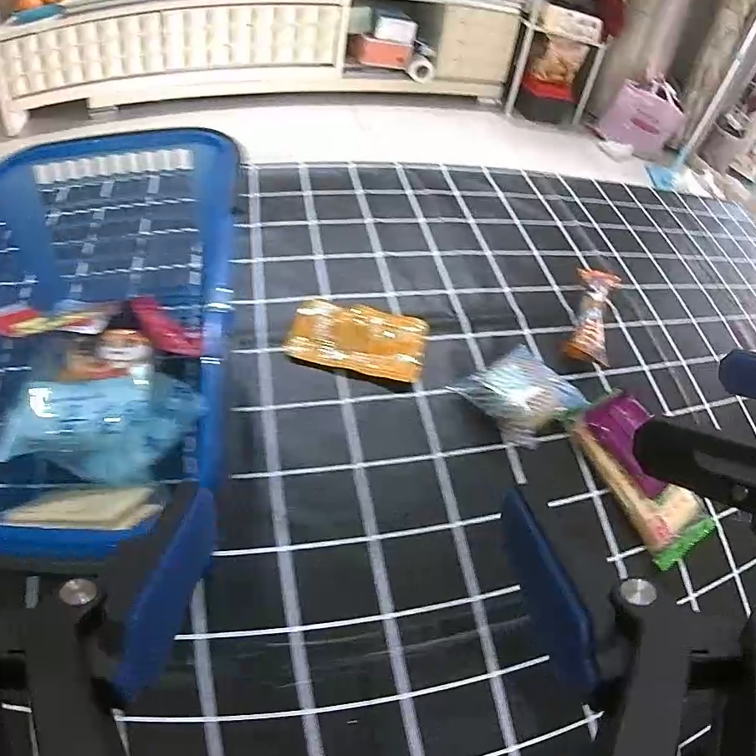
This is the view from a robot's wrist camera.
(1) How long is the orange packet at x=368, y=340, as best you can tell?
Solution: 3.7 inches
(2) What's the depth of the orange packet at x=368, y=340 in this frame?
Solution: 13.9 inches
